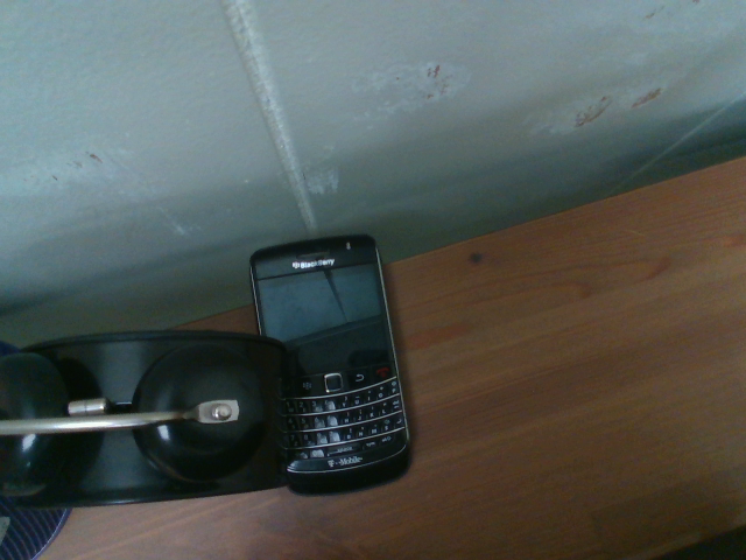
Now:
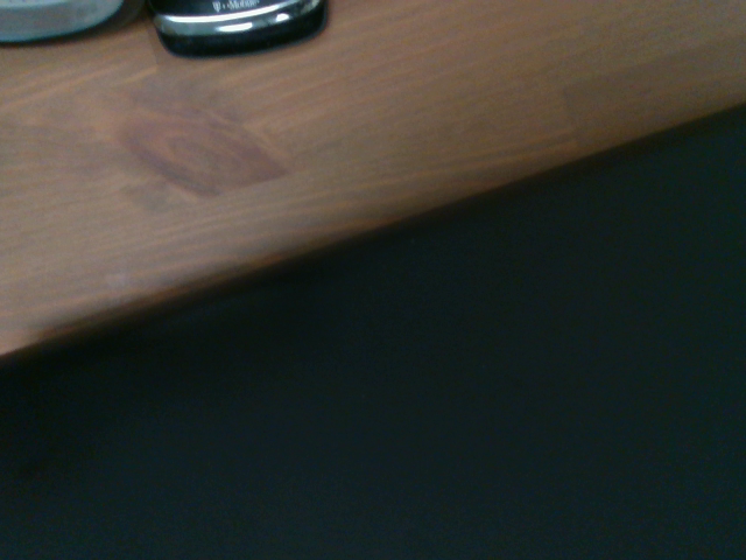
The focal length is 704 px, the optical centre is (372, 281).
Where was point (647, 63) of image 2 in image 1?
[654, 493]
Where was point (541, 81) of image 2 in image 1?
[573, 507]
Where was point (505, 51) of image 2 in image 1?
[545, 483]
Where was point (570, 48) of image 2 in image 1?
[594, 481]
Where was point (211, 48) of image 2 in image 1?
[322, 487]
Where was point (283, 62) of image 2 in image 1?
[375, 492]
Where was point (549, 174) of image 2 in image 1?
out of view
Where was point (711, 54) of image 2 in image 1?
[702, 486]
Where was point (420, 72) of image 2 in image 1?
[480, 500]
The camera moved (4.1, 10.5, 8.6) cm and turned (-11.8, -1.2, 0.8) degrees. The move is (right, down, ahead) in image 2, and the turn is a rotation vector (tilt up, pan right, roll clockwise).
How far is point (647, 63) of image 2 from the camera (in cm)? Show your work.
Match in image 1: (654, 493)
Lens distortion: small
Corrected for the turn = (654, 493) rotated by (11.8, 1.2, -0.8) degrees = (662, 339)
Parallax in y = 339 - 63 = 276 px
Pixels from centre = 339 - 281 = 58 px
Depth = (focal length * move down - pixels from centre * move ahead) / parallax = (704 * 10.5 - 58 * 8.6) / 276 = (7392 - 498.8) / 276 = 6893.2 / 276 = 25.0 cm
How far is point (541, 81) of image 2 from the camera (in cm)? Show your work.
Match in image 1: (573, 507)
Lens distortion: small
Corrected for the turn = (573, 507) rotated by (11.8, 1.2, -0.8) degrees = (582, 353)
Parallax in y = 353 - 81 = 272 px
Pixels from centre = 353 - 281 = 72 px
Depth = (focal length * move down - pixels from centre * move ahead) / parallax = (704 * 10.5 - 72 * 8.6) / 272 = (7392 - 619.2) / 272 = 6772.8 / 272 = 24.9 cm
